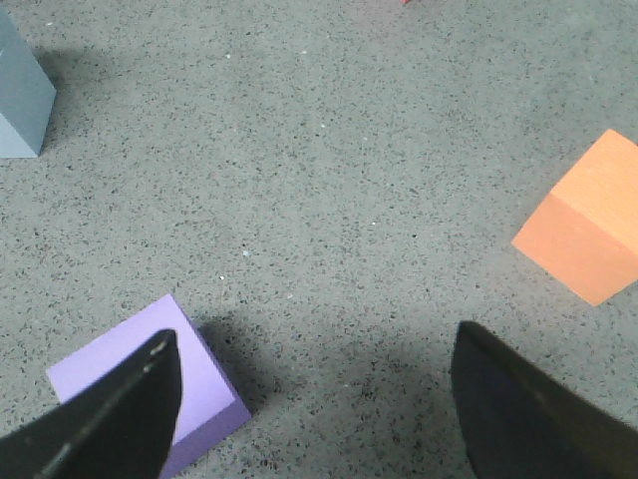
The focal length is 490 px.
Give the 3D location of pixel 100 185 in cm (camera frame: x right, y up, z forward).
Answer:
(-14.4, 2.8, 32.9)

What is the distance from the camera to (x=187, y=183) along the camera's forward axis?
0.331 metres

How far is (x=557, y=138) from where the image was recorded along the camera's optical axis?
35.0cm

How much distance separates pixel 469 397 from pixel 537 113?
30.8 centimetres

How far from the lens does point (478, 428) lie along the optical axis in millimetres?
102

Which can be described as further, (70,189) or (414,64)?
(414,64)

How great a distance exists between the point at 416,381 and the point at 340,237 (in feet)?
0.319

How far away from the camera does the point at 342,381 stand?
0.272 metres

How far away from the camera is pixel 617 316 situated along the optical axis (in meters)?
0.290

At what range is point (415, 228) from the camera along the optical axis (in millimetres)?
316

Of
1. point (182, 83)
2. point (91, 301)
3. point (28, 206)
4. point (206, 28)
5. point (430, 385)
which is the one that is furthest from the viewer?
point (206, 28)

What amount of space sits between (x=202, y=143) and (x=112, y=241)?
9.1cm

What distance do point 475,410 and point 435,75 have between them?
31.9cm

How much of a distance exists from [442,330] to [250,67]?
0.786 feet

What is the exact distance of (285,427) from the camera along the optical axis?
26.2cm

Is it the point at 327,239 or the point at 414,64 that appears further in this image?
the point at 414,64

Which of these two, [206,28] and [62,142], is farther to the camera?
[206,28]

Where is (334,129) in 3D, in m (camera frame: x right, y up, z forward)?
(0.013, 0.071, 0.352)

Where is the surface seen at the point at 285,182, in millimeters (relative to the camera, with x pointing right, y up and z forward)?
(-20, 31, 332)

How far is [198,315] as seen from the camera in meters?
0.289

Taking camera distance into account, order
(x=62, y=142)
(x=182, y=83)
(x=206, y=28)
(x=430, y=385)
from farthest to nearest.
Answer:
(x=206, y=28), (x=182, y=83), (x=62, y=142), (x=430, y=385)

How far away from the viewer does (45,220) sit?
1.040 feet

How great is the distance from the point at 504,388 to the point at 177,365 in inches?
2.74
